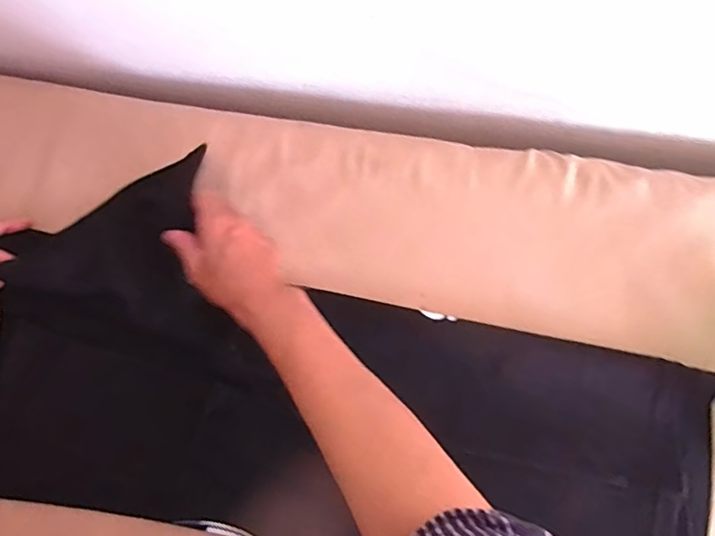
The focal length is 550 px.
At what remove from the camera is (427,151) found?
0.565 meters

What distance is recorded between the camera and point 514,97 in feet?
2.634

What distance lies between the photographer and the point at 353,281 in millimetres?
539

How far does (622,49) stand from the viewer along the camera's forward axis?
73.0 cm

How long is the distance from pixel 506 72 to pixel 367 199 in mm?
377

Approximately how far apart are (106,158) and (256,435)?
12.49 inches

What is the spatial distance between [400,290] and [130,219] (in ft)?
0.877

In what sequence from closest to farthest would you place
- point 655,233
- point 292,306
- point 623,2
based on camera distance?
point 292,306, point 655,233, point 623,2

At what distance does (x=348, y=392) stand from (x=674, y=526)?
35.9 centimetres

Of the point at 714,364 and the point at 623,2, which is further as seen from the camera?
the point at 623,2

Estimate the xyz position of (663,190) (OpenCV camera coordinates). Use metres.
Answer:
(0.311, -0.080, 0.564)

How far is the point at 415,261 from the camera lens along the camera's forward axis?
54.5cm

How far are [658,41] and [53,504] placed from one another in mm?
846

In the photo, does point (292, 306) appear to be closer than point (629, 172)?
Yes

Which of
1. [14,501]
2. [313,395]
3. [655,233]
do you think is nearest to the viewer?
[313,395]

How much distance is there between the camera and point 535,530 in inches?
10.87

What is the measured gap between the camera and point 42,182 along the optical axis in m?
0.561

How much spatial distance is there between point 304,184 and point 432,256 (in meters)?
0.149

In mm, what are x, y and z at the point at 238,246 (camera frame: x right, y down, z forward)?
(-96, -18, 436)

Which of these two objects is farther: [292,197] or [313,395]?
[292,197]

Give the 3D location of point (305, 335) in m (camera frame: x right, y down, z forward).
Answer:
(-0.038, 0.048, 0.394)

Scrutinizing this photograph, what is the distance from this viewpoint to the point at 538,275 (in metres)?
0.537

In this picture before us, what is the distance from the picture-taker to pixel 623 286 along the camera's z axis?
534mm
